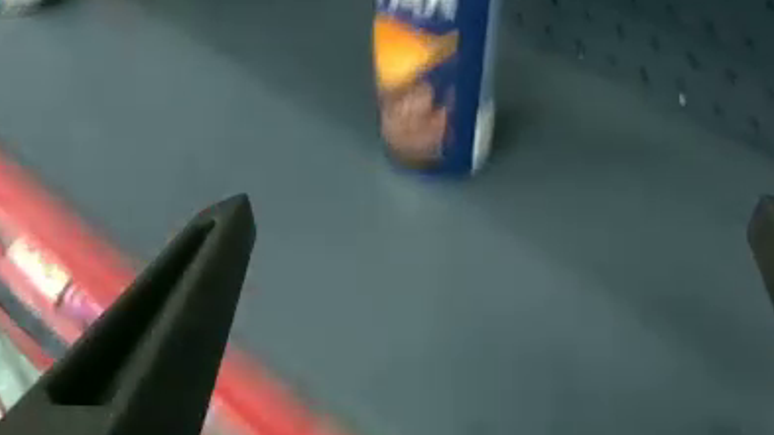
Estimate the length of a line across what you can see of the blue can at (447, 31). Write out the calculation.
True span ≈ 5.1 cm
Endpoints: (375, 31), (495, 31)
Apparent span = 495 − 375 = 120 px
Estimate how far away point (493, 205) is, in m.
0.347
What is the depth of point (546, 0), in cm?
41.5
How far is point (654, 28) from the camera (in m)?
0.384
